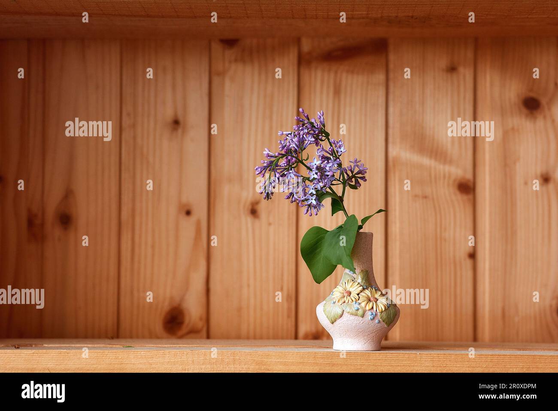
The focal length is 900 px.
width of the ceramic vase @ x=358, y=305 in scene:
7 centimeters
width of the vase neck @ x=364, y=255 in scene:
2 centimeters
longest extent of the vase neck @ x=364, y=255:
5 centimeters
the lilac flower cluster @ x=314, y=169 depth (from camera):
86 centimeters
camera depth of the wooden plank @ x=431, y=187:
98 centimeters
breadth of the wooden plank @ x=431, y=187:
9 centimeters
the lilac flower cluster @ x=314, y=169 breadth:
11 centimeters
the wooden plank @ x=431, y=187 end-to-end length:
32 centimeters
